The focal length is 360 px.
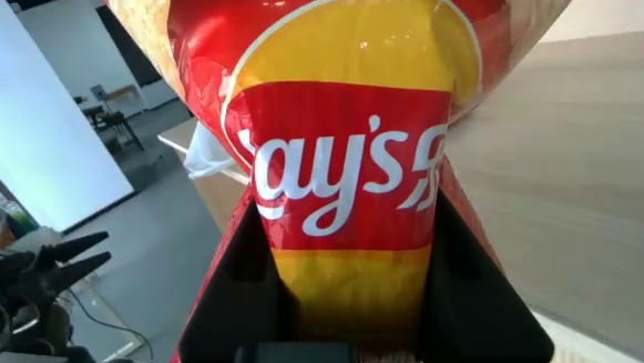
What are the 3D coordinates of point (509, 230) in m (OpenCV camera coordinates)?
(0.138, 0.036, 0.268)

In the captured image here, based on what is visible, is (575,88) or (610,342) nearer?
(610,342)

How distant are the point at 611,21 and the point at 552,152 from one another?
350 mm

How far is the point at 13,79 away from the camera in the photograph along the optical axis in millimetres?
2851

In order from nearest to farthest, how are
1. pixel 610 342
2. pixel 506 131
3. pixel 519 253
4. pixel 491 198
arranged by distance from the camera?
pixel 610 342
pixel 519 253
pixel 491 198
pixel 506 131

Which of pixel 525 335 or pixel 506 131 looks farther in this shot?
pixel 506 131

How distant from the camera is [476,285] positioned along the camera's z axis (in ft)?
0.244

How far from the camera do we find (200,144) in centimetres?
69.2

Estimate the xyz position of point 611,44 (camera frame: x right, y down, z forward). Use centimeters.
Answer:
(37.1, -17.5, 46.8)

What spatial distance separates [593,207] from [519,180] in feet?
0.209

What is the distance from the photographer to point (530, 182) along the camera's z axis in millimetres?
303

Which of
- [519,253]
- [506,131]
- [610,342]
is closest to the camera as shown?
[610,342]

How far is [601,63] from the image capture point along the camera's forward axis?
17.05 inches

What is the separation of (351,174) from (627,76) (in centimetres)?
45.7

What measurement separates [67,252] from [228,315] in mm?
576

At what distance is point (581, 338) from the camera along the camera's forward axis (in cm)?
18.8

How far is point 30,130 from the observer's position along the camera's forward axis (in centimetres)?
296.7

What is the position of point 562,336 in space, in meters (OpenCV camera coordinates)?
(0.128, 0.083, 0.193)

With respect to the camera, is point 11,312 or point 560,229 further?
point 11,312

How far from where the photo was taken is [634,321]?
184 millimetres

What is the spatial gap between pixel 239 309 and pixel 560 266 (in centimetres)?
22.8

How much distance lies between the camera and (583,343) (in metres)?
0.185
